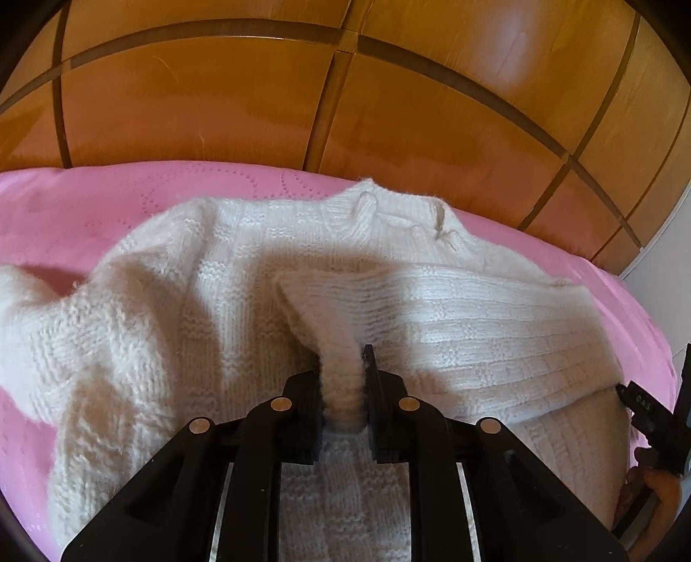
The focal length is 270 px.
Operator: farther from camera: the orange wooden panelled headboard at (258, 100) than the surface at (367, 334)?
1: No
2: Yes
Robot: 2
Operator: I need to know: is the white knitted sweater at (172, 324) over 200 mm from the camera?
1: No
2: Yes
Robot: 1
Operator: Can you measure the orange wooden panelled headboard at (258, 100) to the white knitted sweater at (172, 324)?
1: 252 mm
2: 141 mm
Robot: 1
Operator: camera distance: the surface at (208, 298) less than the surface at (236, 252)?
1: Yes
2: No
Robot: 1
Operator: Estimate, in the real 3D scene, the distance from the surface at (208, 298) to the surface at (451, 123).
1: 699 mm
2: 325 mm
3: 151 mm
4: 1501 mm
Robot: 2
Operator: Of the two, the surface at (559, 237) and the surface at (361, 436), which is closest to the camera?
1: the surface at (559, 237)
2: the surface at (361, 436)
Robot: 2
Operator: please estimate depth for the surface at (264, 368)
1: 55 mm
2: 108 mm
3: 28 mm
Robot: 2
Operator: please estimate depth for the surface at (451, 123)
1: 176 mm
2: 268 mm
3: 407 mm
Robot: 2
